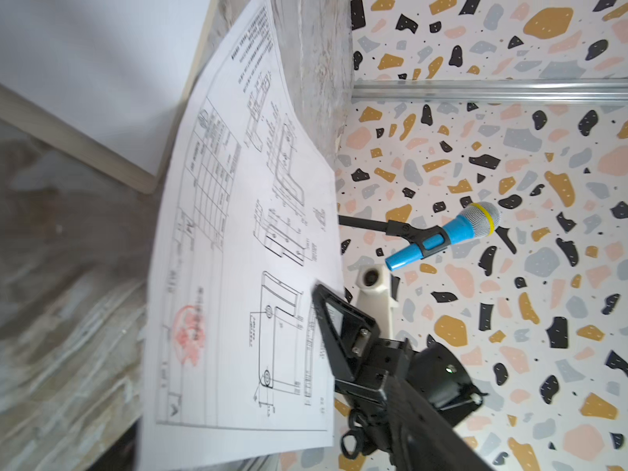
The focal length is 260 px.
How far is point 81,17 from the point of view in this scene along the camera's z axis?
0.300ft

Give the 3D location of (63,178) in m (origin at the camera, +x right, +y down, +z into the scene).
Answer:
(-0.097, -0.021, 0.094)

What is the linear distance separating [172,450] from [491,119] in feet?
2.46

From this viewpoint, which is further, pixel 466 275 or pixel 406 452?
pixel 466 275

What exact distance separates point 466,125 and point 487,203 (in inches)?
11.27

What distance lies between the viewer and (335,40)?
0.43 m

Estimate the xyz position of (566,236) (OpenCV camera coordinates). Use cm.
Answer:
(49.1, 0.4, 56.7)

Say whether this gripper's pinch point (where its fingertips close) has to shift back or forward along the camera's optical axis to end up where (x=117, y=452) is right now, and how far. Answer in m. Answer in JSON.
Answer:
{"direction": "back", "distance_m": 0.034}

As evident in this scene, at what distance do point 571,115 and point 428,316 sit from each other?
478 mm

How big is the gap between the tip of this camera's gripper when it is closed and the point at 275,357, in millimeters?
92

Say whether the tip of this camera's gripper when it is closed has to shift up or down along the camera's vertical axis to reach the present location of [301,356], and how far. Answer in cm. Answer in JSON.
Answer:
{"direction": "down", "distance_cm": 3.6}

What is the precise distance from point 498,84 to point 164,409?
762 mm

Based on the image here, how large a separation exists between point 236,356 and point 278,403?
0.180 ft

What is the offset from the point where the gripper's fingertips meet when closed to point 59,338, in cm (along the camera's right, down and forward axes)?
(-9.7, -1.4, 0.8)

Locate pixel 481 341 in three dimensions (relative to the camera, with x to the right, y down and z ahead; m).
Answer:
(0.329, 0.199, 0.552)

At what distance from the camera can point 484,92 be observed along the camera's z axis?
611 millimetres

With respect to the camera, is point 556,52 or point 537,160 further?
point 537,160

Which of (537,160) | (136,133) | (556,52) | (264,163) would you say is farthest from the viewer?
(537,160)

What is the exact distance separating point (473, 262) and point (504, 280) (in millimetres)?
62

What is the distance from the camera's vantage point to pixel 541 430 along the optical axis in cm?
51.7

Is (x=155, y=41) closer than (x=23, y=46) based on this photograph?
No

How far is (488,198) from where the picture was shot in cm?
59.8

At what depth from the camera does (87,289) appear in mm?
108

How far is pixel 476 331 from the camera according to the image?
556mm

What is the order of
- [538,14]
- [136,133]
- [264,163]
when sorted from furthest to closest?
[538,14] > [264,163] > [136,133]

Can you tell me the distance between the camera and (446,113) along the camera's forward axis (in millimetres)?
637

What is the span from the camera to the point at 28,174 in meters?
0.08
